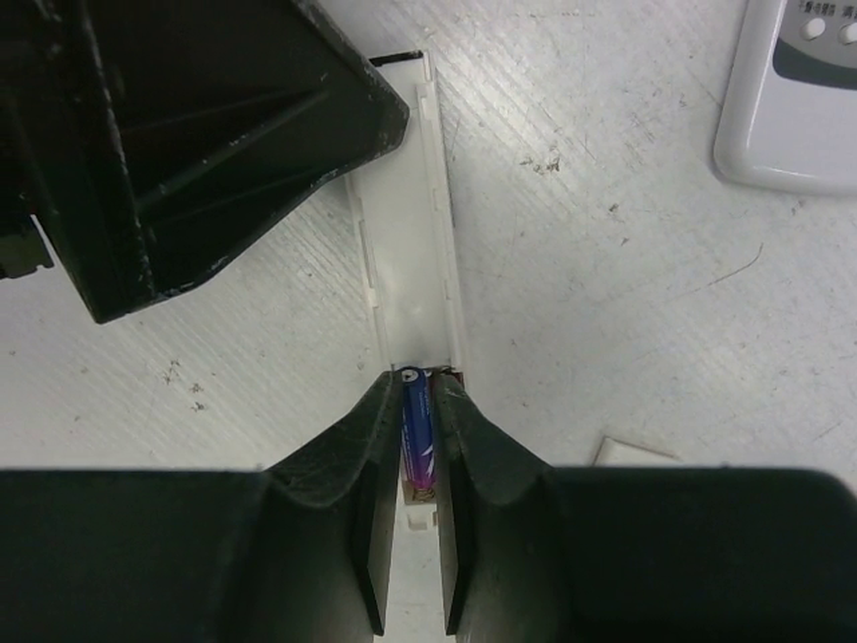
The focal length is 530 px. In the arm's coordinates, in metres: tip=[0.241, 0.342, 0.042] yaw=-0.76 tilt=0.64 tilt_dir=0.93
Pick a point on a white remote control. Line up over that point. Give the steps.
White remote control: pixel (409, 227)
Where the gripper would land: (415, 386)
Offset right in the image ~ -0.004 m
Offset up in the image ~ 0.043 m
Image right, in the arm's axes = (cos(yaw), sin(yaw)) = (cos(-0.76), sin(-0.76)) = (0.725, -0.689)
Image up, in the arm's axes = (-sin(yaw), cos(yaw)) = (0.689, 0.725)
Move = offset right * image right + offset up * image up = -0.004 * (0.725, -0.689) + 0.043 * (0.689, 0.725) = (0.027, 0.034) m
Goal = tip + move = (0.241, 0.342) + (0.027, 0.034) = (0.268, 0.376) m
Distance to move = sqrt(0.027**2 + 0.034**2) = 0.043 m
Lined up already (within 0.02 m)? 0.043 >= 0.02, so no
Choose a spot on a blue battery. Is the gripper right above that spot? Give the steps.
Blue battery: pixel (417, 437)
Where the gripper would land: (415, 386)
Offset right in the image ~ 0.000 m
Offset up in the image ~ -0.013 m
Image right, in the arm's axes = (cos(yaw), sin(yaw)) = (cos(-0.76), sin(-0.76)) = (0.725, -0.689)
Image up, in the arm's axes = (-sin(yaw), cos(yaw)) = (0.689, 0.725)
Move = offset right * image right + offset up * image up = 0.000 * (0.725, -0.689) + (-0.013) * (0.689, 0.725) = (-0.009, -0.009) m
Goal = tip + move = (0.241, 0.342) + (-0.009, -0.009) = (0.232, 0.333) m
Distance to move = sqrt((-0.009)**2 + (-0.009)**2) = 0.013 m
Lined up (within 0.02 m)? 0.013 < 0.02, so yes
